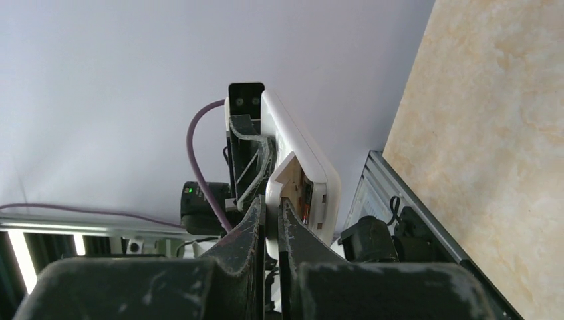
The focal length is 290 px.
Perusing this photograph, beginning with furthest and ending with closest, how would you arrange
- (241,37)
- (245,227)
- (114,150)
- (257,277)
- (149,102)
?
1. (114,150)
2. (149,102)
3. (241,37)
4. (245,227)
5. (257,277)

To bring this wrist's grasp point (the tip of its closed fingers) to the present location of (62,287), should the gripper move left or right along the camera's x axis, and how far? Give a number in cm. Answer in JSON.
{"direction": "left", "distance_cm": 2.1}

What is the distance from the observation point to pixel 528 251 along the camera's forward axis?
325 mm

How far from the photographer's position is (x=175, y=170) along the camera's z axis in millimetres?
705

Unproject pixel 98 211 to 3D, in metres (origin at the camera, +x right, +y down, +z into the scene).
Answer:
(-0.483, 0.130, 0.747)

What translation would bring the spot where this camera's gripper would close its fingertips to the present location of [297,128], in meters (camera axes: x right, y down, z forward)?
(0.013, -0.040, 0.017)

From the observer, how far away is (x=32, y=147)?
0.643m

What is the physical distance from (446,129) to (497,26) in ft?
0.515

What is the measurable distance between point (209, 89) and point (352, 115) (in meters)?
0.329

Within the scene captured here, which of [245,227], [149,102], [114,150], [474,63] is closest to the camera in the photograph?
[245,227]

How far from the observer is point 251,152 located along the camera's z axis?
0.254 m

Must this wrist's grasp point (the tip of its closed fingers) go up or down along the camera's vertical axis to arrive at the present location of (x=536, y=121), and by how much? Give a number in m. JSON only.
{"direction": "up", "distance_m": 0.067}

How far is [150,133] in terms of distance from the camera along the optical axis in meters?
0.652

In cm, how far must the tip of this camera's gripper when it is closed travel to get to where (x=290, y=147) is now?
3.0

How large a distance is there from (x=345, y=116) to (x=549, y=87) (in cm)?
39.0

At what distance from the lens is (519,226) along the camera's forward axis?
0.336 meters

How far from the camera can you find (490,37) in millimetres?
398

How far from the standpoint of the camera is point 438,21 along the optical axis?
0.509 metres

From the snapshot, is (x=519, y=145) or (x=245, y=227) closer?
(x=245, y=227)

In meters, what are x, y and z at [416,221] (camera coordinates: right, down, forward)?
(0.240, 0.105, 0.510)

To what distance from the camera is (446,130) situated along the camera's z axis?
0.470m

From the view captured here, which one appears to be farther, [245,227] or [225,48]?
[225,48]

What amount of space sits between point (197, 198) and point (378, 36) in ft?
1.644

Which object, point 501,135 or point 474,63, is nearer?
point 501,135

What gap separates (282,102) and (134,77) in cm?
50.8

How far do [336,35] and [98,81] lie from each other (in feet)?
1.633

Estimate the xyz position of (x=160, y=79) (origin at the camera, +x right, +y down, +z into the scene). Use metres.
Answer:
(-0.253, -0.172, 0.595)
